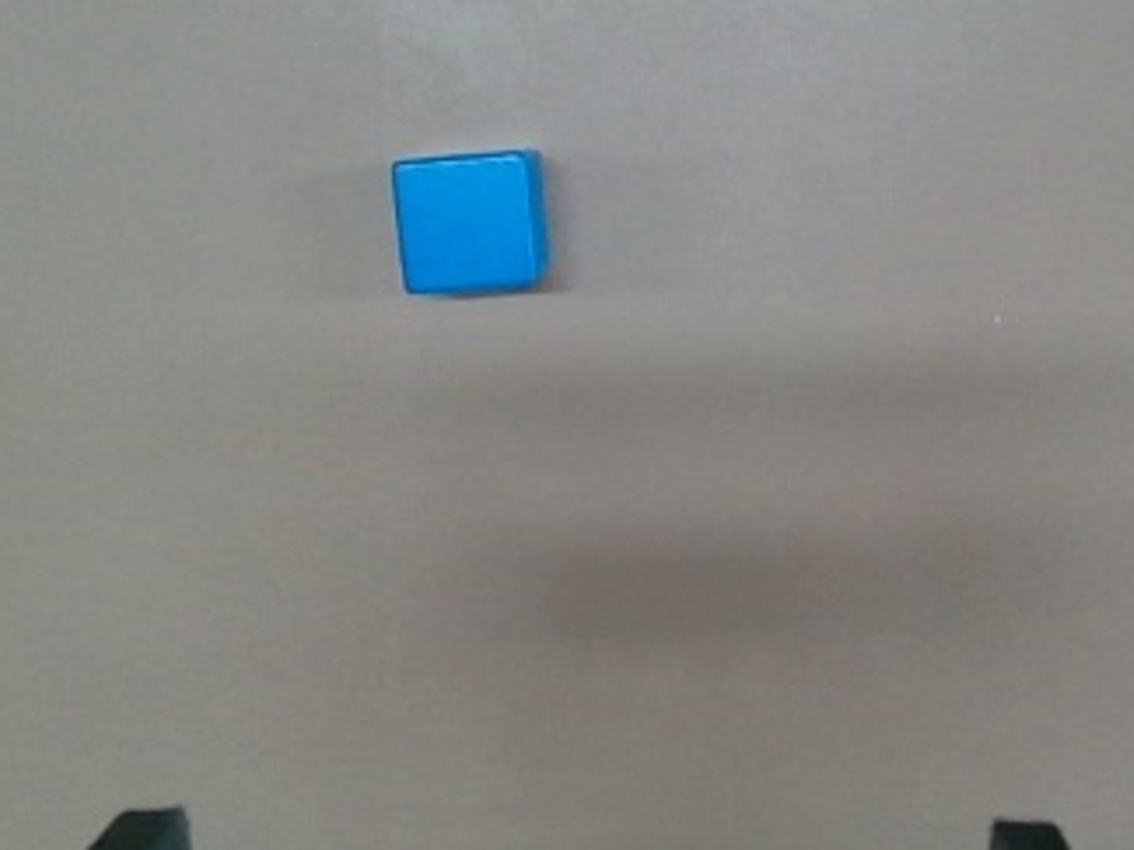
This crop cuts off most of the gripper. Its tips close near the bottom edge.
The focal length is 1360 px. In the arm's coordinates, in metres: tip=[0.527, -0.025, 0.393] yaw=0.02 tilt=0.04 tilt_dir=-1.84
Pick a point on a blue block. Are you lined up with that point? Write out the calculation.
Blue block: at (467, 211)
Going straight down, the gripper lands at: (665, 357)
Gap right in the image ≈ -0.072 m
Gap up in the image ≈ 0.062 m
Image right, in the arm's axes = (cos(yaw), sin(yaw)) = (cos(0.02), sin(0.02)) = (1.000, 0.020)
Image up, in the arm's axes = (-sin(yaw), cos(yaw)) = (-0.020, 1.000)
Move = gap right × image right + gap up × image up = -0.072 × (1.000, 0.020) + 0.062 × (-0.020, 1.000) = (-0.073, 0.061) m
Target = tip + move = (0.527, -0.025) + (-0.073, 0.061) = (0.454, 0.036) m
Length of the move = √((-0.073)² + 0.061²) = 0.095 m
Lined up (within 0.02 m)? 0.095 ≥ 0.02, so no
